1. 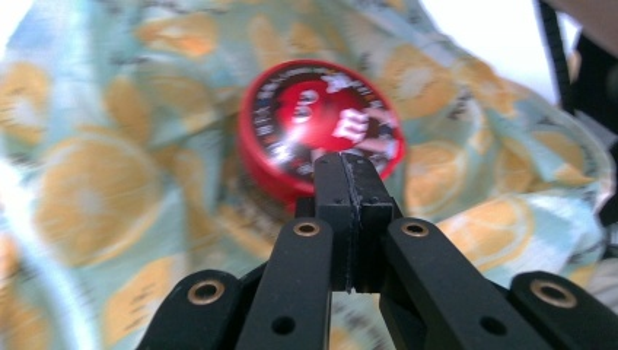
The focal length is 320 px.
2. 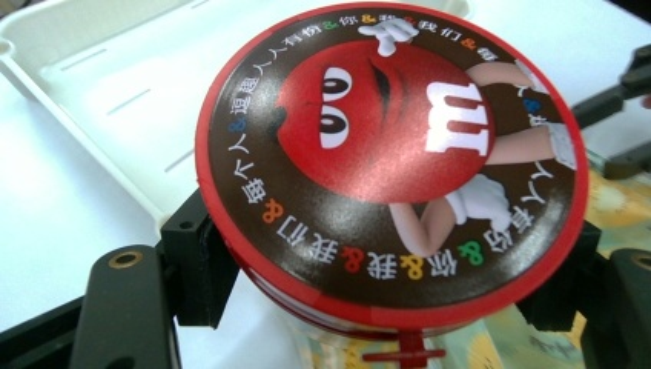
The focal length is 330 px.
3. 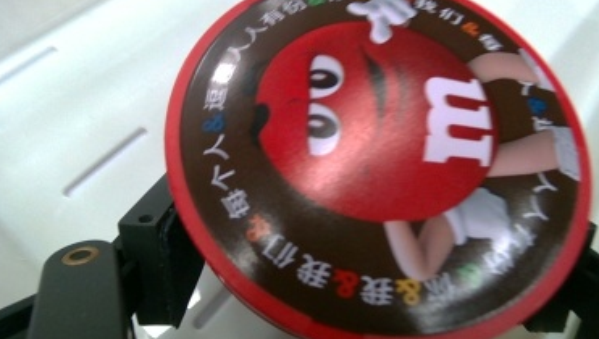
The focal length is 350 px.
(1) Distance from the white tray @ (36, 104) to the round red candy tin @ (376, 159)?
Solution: 145 mm.
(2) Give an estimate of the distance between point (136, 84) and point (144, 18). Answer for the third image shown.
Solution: 35 mm.
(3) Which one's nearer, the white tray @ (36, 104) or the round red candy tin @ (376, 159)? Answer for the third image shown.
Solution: The round red candy tin.
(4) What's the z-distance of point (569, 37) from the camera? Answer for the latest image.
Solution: 175 mm.
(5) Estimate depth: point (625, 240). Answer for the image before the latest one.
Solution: 218 mm.
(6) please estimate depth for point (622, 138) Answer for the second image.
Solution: 294 mm.
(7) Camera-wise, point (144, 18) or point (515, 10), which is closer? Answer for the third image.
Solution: Point (144, 18).
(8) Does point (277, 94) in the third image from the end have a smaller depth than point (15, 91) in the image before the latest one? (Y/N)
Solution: Y.
